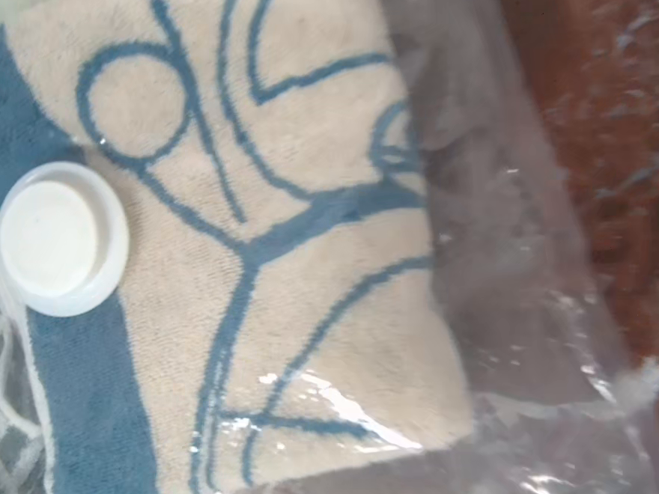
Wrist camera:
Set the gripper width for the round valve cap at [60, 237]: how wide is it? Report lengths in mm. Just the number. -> 42
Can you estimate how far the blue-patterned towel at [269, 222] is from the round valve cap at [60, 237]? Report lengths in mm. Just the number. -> 65
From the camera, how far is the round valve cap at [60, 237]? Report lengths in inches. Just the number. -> 6.1
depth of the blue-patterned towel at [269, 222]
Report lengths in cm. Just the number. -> 15.7
